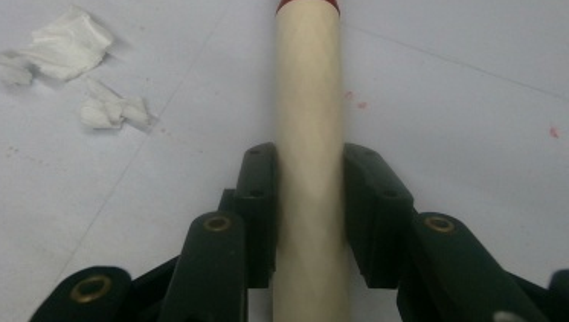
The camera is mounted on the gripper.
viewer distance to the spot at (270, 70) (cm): 13.3
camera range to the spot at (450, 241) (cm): 6.6
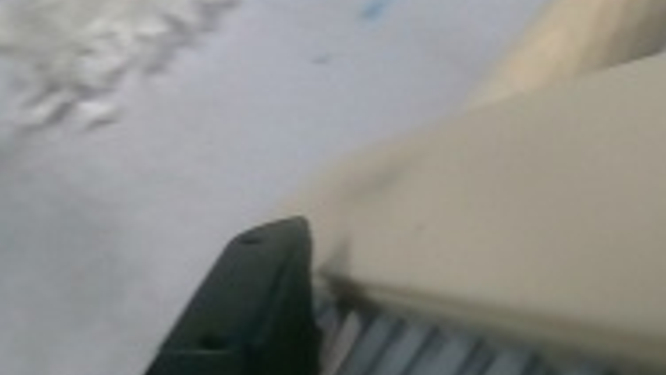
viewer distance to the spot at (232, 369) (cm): 7.4
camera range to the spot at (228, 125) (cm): 23.8
